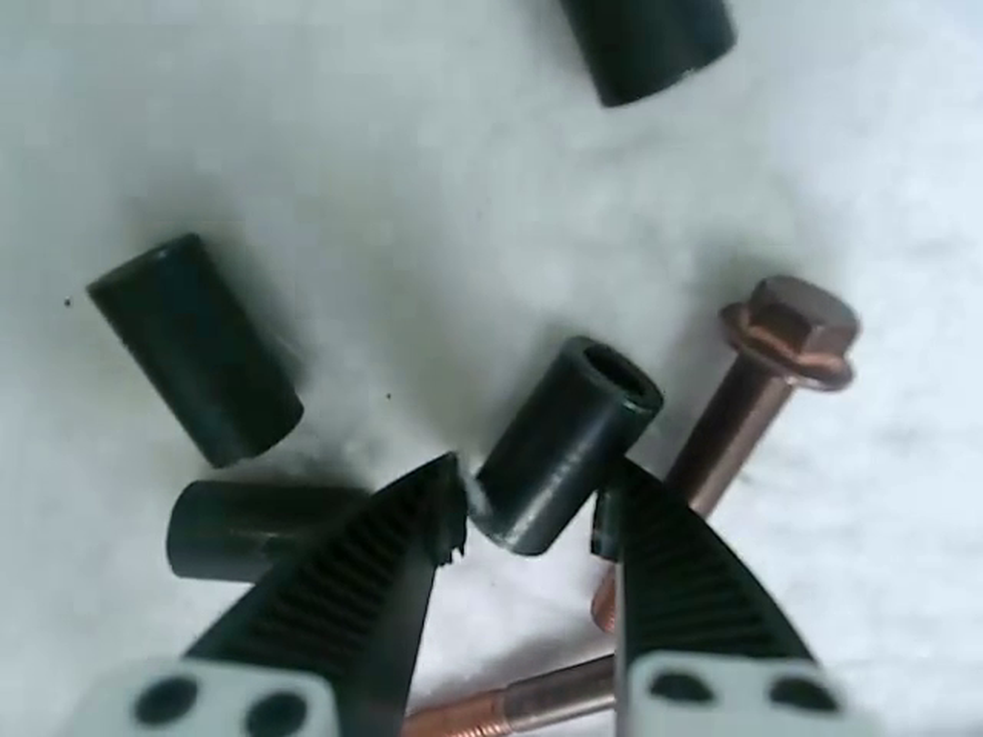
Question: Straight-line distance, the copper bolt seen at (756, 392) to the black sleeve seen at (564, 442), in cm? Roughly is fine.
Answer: Approx. 3 centimeters

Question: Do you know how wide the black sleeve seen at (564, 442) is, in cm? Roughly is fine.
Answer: Approx. 2 centimeters

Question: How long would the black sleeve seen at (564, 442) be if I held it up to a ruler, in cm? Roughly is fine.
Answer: Approx. 4 centimeters

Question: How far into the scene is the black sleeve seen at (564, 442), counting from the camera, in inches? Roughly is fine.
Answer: Approx. 5 inches

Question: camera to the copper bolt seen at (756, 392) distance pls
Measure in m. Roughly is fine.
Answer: Approx. 0.12 meters

